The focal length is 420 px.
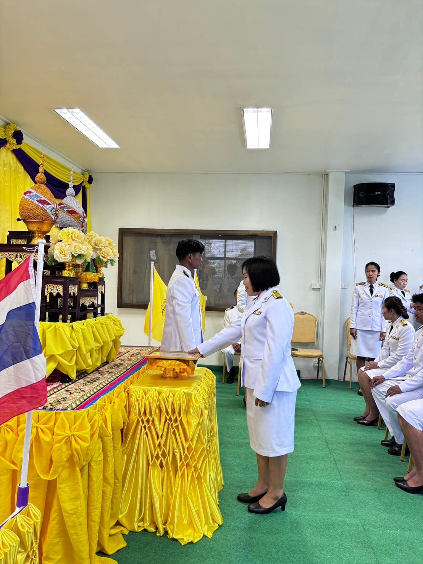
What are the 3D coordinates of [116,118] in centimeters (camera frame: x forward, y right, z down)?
(479, -107, -185)

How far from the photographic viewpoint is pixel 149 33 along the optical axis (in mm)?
3113

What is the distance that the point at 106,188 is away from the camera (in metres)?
7.25

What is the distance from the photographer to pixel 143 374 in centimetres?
286

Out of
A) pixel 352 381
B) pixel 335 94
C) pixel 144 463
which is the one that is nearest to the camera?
pixel 144 463

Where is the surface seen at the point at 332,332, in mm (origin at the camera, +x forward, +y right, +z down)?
(6750, 1928, 801)

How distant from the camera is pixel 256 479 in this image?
316 centimetres

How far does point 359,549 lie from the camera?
238 centimetres

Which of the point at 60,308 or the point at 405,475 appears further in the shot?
the point at 405,475

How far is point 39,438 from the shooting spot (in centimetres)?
194

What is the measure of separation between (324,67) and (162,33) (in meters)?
1.36

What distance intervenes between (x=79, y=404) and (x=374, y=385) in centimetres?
315

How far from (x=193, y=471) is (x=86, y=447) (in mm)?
743

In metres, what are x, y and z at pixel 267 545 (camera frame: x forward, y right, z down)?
(2.37, 0.31, 1.47)

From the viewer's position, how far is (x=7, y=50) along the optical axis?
3.45 meters

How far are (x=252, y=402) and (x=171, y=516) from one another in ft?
2.61

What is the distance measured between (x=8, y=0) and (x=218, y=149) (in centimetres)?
337

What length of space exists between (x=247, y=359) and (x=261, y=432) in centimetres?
45

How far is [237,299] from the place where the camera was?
6.07 m

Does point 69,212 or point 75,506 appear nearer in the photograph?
point 75,506

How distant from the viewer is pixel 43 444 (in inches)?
75.6

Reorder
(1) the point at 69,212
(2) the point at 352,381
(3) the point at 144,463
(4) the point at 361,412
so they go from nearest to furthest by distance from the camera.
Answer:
(3) the point at 144,463, (1) the point at 69,212, (4) the point at 361,412, (2) the point at 352,381

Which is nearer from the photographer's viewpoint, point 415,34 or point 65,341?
point 65,341
